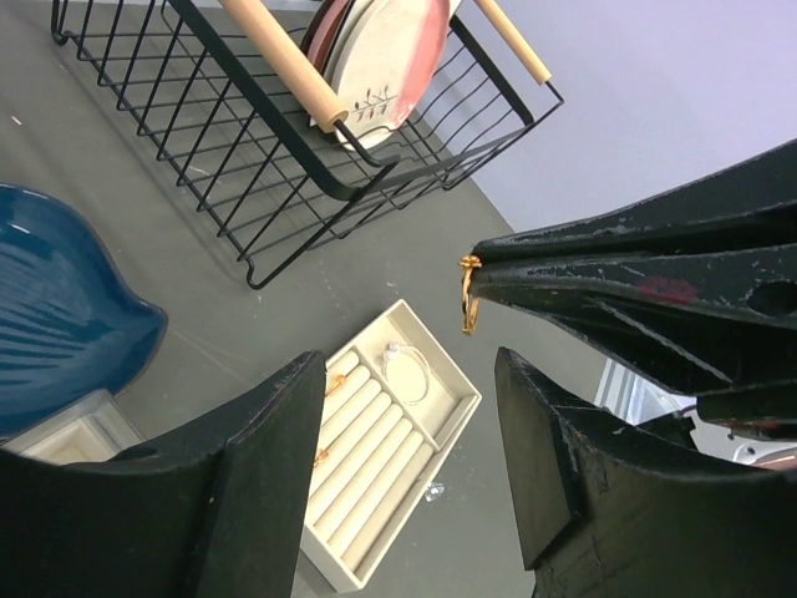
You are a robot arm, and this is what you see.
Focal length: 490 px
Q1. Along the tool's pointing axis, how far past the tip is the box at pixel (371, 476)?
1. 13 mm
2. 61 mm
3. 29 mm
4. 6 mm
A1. 2.

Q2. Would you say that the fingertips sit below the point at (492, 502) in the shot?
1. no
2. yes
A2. 1.

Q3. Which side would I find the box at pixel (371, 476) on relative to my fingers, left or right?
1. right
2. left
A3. 2.

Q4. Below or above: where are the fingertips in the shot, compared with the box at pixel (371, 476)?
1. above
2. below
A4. 1.

